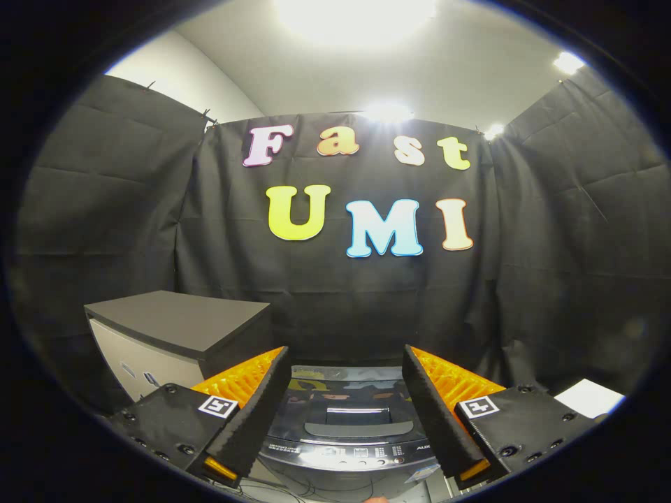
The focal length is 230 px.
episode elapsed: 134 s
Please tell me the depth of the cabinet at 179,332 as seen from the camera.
10.9 in
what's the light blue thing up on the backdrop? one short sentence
It's a letter M.
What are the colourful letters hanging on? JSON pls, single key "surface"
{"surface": "black curtain"}
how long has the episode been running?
134 s
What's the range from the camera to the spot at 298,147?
44.7 in
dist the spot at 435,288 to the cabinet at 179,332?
38.8 in
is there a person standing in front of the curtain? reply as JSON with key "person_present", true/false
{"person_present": false}
